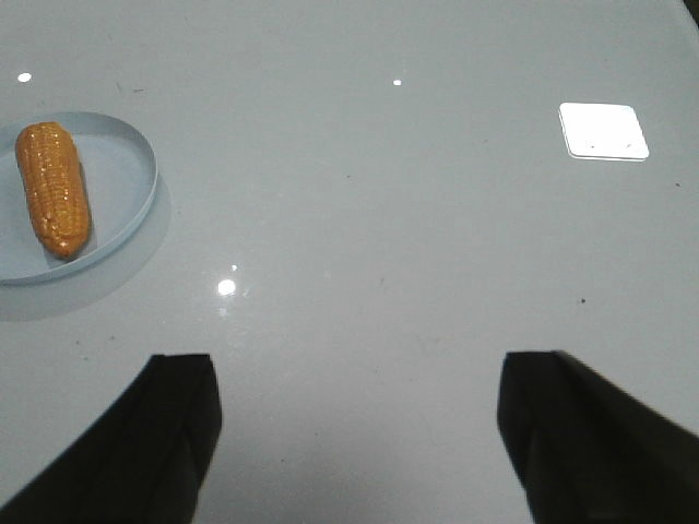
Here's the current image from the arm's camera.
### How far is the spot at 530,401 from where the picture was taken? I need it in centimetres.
9.4 centimetres

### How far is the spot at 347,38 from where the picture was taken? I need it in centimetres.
60.7 centimetres

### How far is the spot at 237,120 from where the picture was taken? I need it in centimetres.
52.6 centimetres

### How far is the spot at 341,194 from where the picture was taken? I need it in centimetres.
46.9 centimetres

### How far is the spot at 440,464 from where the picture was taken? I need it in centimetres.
33.8 centimetres

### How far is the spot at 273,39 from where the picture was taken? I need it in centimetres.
60.6 centimetres

